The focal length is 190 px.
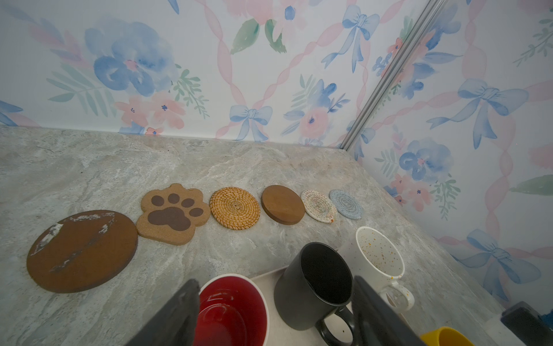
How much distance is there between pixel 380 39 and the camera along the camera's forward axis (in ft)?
2.108

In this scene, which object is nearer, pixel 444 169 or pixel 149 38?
pixel 149 38

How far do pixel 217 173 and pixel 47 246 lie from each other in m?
0.286

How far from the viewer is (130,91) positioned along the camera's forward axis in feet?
1.417

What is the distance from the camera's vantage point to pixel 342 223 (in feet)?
1.649

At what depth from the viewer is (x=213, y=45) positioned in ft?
1.475

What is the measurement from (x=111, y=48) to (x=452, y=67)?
903mm

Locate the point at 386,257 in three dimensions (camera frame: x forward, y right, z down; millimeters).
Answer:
(356, 211, 138)

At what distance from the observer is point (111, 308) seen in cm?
23.3

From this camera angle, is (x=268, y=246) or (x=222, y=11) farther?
(x=222, y=11)

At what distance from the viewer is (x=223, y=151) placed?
1.764 feet

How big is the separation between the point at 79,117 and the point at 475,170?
40.57 inches

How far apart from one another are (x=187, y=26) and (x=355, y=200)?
23.28 inches

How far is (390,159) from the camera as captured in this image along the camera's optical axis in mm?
763

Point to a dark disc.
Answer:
(80, 250)

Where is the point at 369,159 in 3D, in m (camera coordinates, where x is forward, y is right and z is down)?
(0.838, 0.421, -0.072)

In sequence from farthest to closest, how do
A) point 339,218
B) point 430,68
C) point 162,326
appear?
1. point 430,68
2. point 339,218
3. point 162,326

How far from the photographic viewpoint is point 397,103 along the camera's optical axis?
739mm
